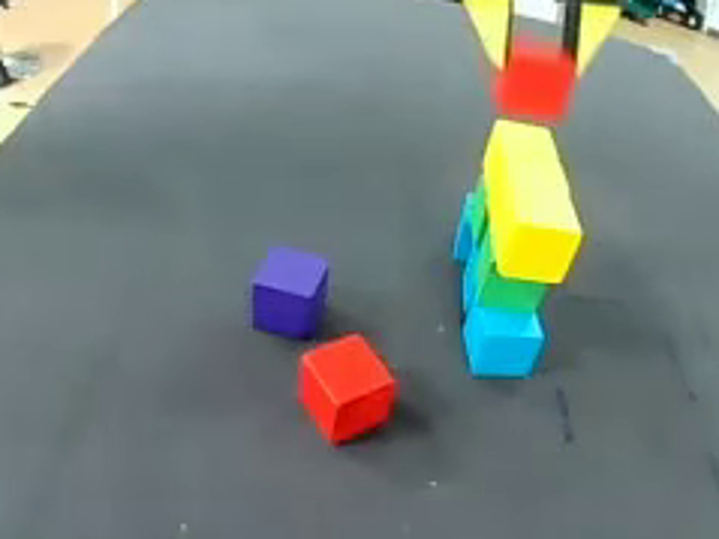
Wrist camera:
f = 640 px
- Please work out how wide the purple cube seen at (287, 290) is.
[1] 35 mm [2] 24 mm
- [1] 35 mm
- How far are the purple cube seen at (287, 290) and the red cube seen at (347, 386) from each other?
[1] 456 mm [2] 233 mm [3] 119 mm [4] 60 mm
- [4] 60 mm
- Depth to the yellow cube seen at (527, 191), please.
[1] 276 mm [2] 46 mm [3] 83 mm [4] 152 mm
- [1] 276 mm
